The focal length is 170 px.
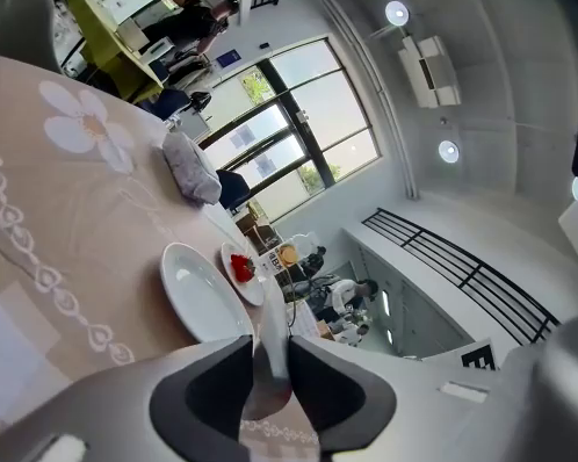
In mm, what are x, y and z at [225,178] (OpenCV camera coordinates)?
(-577, -501, 1551)

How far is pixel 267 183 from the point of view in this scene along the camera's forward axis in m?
4.317

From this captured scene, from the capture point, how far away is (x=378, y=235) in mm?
4343

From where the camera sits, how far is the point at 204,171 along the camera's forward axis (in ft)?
1.071

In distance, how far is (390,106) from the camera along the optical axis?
140.89 inches

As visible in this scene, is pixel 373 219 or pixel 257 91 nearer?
pixel 257 91

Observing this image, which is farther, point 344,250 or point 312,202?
point 344,250

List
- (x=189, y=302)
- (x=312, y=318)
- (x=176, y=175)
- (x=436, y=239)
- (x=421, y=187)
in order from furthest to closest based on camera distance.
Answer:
(x=421, y=187)
(x=436, y=239)
(x=312, y=318)
(x=176, y=175)
(x=189, y=302)

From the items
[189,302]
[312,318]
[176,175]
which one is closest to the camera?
[189,302]

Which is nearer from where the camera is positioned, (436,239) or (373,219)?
(436,239)

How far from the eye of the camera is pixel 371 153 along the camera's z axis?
177.82 inches

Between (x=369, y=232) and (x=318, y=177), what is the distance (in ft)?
6.512

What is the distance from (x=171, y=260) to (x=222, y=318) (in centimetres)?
10.1

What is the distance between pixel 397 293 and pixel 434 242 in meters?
1.593

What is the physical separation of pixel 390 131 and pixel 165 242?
5.615 metres

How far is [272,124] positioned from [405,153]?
135.82 inches

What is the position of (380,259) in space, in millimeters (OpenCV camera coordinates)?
(2175, 635, 3932)

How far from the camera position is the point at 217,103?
333.4 cm

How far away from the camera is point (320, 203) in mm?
4527

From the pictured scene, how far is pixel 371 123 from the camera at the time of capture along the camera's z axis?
404.2cm

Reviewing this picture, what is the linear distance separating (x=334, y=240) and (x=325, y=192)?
1418 mm

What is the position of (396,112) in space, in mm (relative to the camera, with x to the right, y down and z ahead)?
(2634, -2951, 3636)

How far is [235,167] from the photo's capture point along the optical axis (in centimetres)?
403.9
